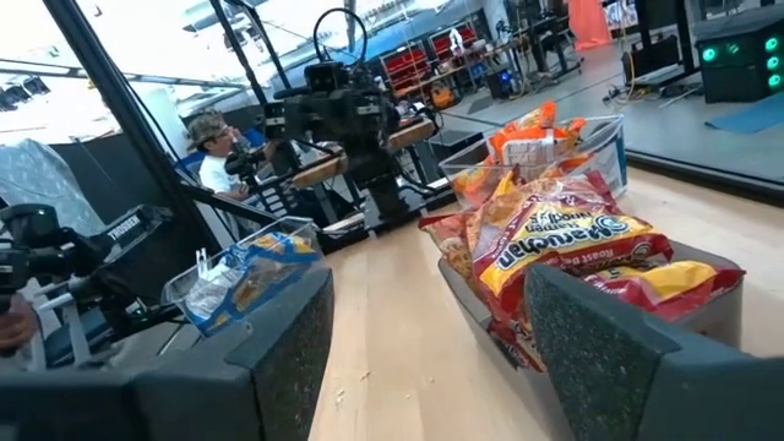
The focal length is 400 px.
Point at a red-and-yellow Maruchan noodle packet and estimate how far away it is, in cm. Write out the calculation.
Pixel: (554, 224)
Edge pixels: (479, 280), (619, 209)
Size in pixels = sqrt((619 - 479)^2 + (280 - 209)^2) = 157 px
Real size: about 12.0 cm
Depth = focal length * real size / size in pixels = 400 * 12.0 / 157 = 30.6 cm
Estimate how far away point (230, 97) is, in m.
4.826
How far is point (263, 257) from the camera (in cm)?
60.8
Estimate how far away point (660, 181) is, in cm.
51.1
